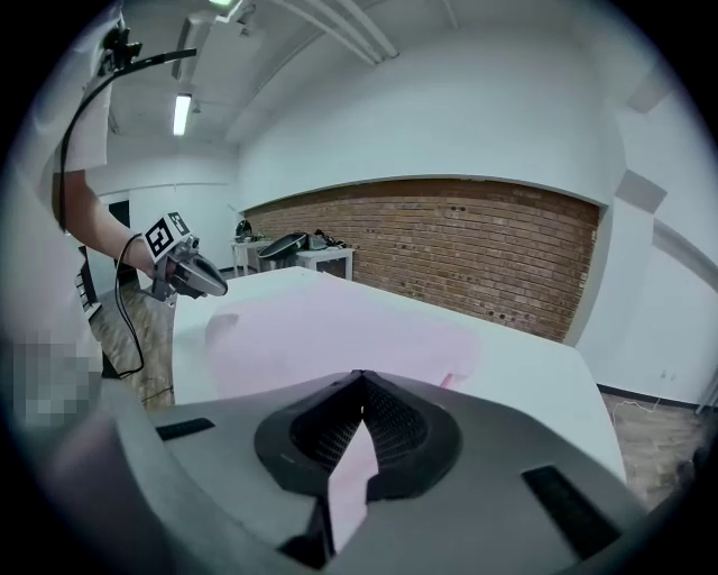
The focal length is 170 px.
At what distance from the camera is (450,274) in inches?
51.16

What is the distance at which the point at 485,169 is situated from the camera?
2.776ft

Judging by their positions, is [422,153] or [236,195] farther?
[236,195]

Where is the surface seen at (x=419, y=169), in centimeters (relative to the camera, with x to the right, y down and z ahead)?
(42.8, -92.8, 110.2)

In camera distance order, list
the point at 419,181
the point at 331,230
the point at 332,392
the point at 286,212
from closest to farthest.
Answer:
the point at 332,392 → the point at 419,181 → the point at 331,230 → the point at 286,212

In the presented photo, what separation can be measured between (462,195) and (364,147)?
975 mm

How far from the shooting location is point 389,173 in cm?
123.9

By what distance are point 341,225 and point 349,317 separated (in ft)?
5.365

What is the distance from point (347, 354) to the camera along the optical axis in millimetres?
274

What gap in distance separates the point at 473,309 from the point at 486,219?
2.334ft

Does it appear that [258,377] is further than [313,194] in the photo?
No

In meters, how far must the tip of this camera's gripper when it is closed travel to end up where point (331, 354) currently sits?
0.179

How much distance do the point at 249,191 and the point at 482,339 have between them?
13.437ft

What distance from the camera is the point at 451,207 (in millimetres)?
1155

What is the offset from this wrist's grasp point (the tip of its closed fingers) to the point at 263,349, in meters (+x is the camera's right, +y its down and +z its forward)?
(-0.166, 0.050, 0.152)

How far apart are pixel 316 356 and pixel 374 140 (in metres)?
1.727

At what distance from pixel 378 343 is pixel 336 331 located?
9.1cm

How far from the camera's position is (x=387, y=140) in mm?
1151

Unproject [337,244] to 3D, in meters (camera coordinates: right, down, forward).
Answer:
(-0.279, -0.489, 1.760)

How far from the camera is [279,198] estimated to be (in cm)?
219.1

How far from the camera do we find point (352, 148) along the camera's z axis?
52.98 inches

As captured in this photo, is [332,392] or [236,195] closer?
[332,392]

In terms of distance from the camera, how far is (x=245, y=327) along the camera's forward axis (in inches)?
12.28

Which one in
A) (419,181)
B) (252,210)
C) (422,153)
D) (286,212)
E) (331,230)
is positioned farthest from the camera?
(252,210)

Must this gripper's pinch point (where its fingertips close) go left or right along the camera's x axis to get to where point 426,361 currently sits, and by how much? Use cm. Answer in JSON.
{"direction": "right", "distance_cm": 11.3}

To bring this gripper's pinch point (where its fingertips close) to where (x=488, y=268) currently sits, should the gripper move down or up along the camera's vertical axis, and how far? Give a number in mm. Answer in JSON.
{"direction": "up", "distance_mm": 213}

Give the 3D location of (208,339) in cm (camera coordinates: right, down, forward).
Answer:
(-31.0, 9.9, 26.1)
